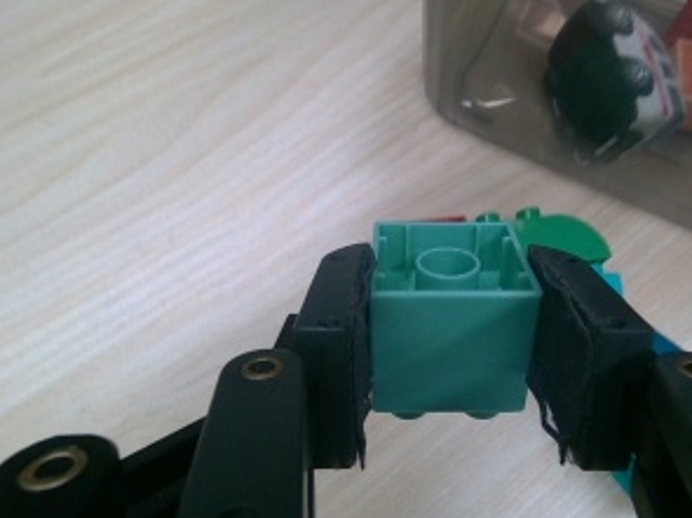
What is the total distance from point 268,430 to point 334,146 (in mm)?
183

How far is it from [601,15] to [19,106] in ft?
0.83

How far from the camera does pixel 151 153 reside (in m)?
0.23

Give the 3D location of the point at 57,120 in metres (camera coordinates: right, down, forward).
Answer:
(-0.127, -0.062, 0.242)

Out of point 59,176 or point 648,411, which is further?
point 59,176

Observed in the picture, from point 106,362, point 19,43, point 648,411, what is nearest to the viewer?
point 648,411

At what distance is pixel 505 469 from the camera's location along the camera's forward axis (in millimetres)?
181

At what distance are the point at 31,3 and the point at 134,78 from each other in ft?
0.23

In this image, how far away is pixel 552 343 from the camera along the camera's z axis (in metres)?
0.09

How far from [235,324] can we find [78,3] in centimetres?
18.3

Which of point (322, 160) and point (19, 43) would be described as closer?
point (322, 160)

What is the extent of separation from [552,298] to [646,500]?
34mm

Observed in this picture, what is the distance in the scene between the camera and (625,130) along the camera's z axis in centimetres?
18.3

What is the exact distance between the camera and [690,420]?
0.184 ft

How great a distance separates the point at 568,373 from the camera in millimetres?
78

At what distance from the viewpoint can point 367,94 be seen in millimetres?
239

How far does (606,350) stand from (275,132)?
191 millimetres

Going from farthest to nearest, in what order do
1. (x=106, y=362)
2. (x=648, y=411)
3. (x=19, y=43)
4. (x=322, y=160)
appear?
(x=19, y=43)
(x=322, y=160)
(x=106, y=362)
(x=648, y=411)

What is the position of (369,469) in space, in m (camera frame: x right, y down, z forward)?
(0.009, 0.077, 0.185)

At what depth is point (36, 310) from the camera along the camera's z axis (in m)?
0.21

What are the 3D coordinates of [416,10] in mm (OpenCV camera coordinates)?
(36, -125, 254)

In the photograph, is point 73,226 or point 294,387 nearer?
point 294,387

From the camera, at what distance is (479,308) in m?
0.09
